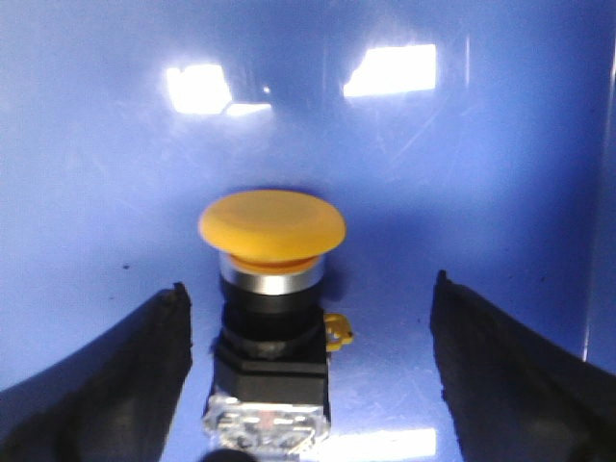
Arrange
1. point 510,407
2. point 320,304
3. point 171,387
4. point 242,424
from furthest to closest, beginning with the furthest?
point 320,304 > point 242,424 > point 171,387 > point 510,407

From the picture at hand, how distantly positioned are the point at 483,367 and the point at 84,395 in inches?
2.82

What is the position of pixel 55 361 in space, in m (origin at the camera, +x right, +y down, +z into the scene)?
(-0.089, 0.053, 0.166)

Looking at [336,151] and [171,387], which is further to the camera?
[336,151]

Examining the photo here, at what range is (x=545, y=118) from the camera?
0.138m

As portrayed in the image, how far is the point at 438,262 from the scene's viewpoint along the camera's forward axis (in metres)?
0.153

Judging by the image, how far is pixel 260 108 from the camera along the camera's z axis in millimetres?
139

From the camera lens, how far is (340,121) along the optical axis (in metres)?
0.140

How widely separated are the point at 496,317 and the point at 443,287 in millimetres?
23

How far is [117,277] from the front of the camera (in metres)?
0.156

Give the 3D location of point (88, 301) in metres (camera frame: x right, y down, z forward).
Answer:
(-0.074, 0.031, 0.159)

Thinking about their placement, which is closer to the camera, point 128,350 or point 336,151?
point 128,350

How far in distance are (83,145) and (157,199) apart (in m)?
0.026

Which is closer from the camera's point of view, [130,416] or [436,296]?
[130,416]

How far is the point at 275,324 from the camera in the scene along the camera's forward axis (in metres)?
0.125

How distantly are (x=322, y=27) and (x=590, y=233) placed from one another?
0.340 feet

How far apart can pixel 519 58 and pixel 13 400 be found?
13.9 centimetres

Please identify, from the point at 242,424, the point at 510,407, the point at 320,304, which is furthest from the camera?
the point at 320,304

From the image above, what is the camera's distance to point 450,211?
0.486ft

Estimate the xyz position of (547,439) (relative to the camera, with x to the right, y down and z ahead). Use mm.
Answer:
(37, 36, 74)

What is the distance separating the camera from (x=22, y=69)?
0.136 meters

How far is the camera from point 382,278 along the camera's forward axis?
0.156m

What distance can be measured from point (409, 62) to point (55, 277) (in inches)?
5.14
